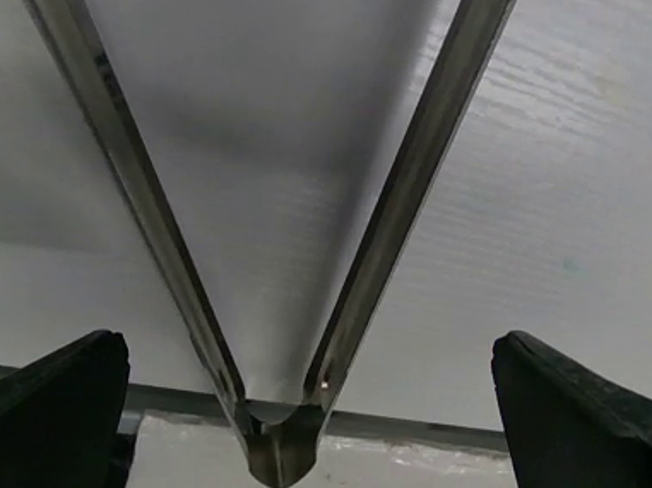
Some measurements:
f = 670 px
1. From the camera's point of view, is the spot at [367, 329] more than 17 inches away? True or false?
False
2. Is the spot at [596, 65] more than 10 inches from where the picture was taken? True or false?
False
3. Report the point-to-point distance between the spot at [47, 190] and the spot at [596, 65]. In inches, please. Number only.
5.2
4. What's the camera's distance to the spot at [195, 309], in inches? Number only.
7.2
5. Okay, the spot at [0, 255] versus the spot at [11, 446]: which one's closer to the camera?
spot at [11, 446]
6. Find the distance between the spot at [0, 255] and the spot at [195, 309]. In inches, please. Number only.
2.0
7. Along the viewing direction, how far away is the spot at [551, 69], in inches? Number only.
6.2
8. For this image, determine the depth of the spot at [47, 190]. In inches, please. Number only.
6.2
